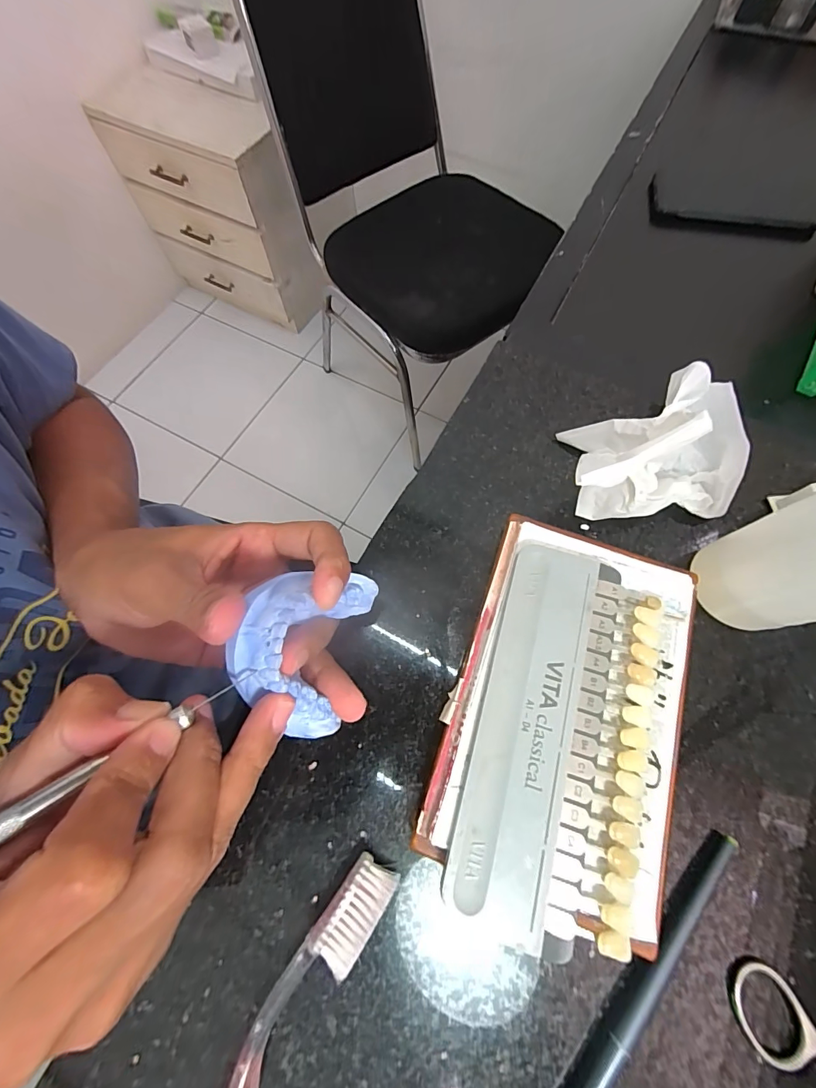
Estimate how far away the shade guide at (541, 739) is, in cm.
17.2
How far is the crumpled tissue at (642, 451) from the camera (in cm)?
22.5
